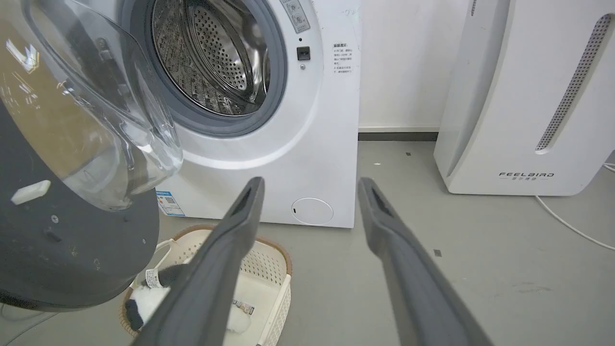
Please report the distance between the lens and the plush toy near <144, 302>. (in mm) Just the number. 390
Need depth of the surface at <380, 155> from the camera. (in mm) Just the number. 960
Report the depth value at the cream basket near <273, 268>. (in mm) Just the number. 541
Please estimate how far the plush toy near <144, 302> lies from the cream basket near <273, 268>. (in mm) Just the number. 250
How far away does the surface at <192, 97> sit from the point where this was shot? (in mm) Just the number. 603
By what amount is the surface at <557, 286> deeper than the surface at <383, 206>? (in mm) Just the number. 404
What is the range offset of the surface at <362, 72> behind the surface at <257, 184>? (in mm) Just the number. 766
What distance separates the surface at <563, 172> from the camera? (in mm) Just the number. 614
